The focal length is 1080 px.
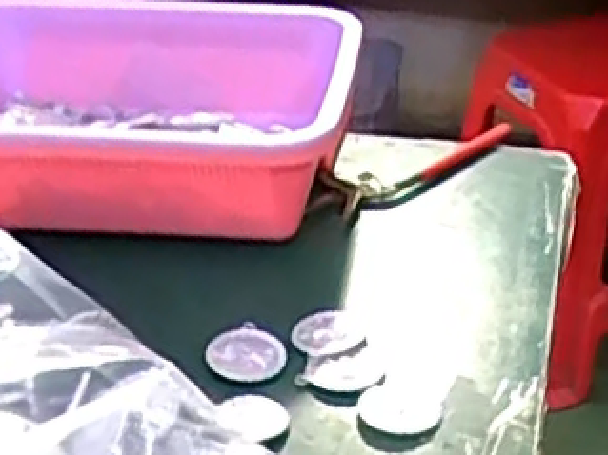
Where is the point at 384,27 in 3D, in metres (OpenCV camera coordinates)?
(0.165, -0.407, 2.207)

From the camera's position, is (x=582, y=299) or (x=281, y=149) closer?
(x=281, y=149)

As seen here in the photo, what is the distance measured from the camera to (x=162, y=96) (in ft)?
2.442

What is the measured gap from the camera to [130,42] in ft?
2.389

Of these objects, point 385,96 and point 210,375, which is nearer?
point 210,375

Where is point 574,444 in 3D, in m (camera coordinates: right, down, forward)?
(0.379, 0.305, 1.474)

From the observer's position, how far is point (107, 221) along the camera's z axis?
24.01 inches

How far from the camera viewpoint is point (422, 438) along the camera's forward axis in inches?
18.44

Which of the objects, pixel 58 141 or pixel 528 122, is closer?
pixel 58 141

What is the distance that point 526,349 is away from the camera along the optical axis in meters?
0.522

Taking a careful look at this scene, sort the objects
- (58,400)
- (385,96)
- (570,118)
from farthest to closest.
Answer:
1. (385,96)
2. (570,118)
3. (58,400)

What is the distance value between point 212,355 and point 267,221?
3.65 inches

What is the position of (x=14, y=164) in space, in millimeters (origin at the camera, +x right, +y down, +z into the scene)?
(-153, -33, 589)

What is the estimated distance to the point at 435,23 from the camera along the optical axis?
2133mm

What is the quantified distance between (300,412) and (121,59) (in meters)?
0.335

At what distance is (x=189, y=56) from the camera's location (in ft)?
2.390

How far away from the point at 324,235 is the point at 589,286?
0.961m

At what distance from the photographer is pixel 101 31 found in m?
0.727

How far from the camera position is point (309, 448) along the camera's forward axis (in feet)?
1.528

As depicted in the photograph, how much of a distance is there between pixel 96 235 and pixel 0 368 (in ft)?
0.664

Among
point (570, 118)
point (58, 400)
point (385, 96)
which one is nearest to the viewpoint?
point (58, 400)

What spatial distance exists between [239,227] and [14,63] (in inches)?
8.94

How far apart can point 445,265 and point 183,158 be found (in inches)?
6.00
